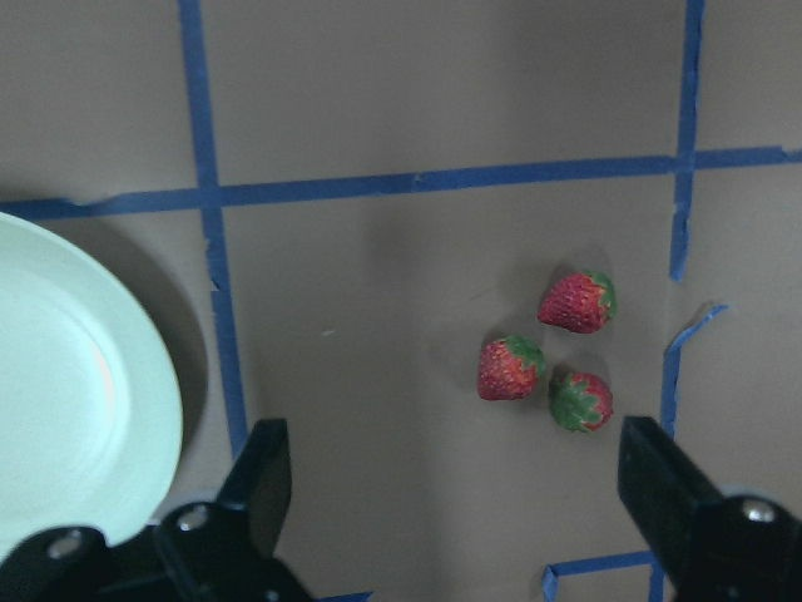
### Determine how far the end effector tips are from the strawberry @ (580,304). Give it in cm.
14.5 cm.

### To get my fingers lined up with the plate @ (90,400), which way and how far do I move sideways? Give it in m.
0.170 m left.

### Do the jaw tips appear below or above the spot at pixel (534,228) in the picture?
Below.

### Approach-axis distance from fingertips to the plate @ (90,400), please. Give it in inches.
4.6 in.

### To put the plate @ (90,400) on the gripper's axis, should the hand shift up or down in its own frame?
Down.

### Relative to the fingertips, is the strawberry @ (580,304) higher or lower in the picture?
Higher.

